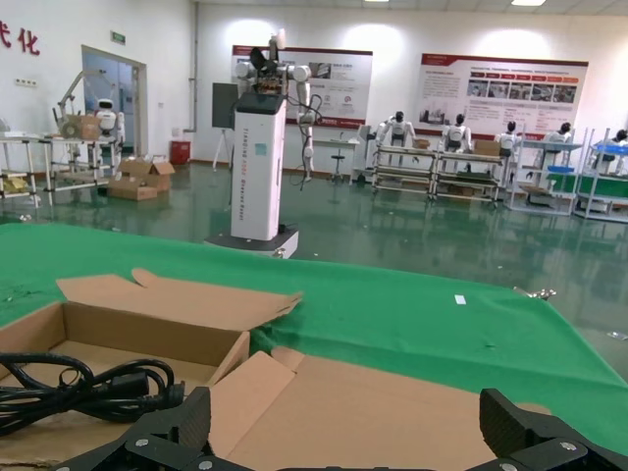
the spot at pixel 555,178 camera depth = 5.382 m
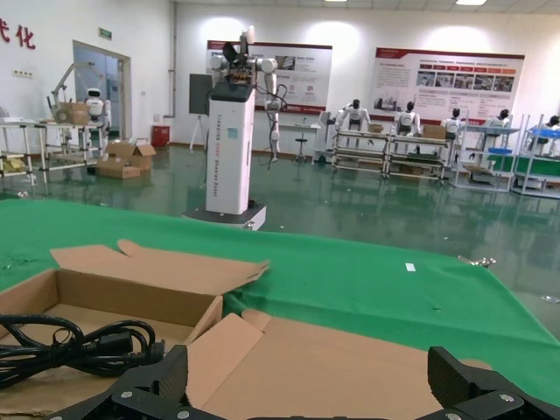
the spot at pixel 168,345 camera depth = 0.424 m
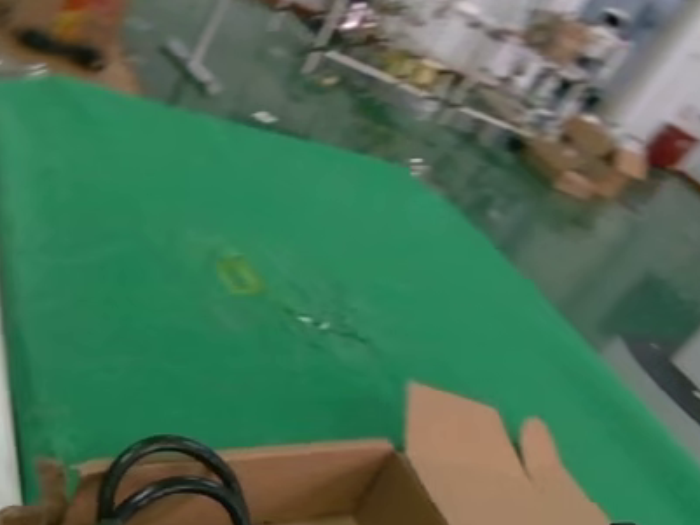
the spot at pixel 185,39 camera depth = 3.725 m
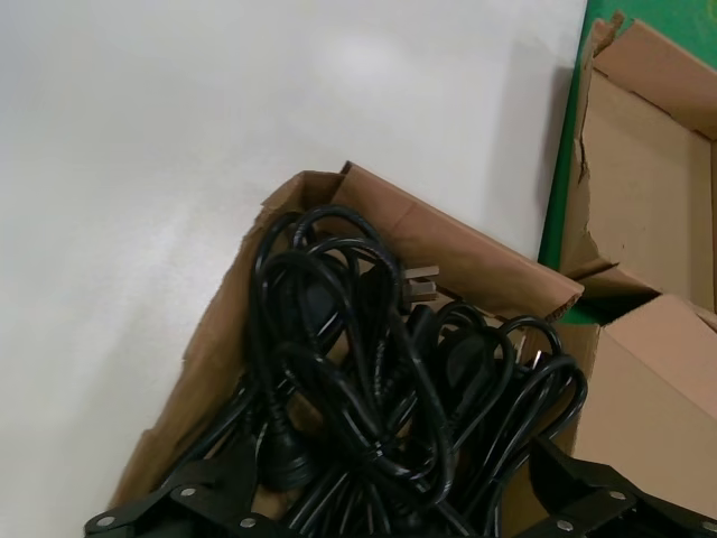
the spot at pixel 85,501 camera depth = 0.217 m
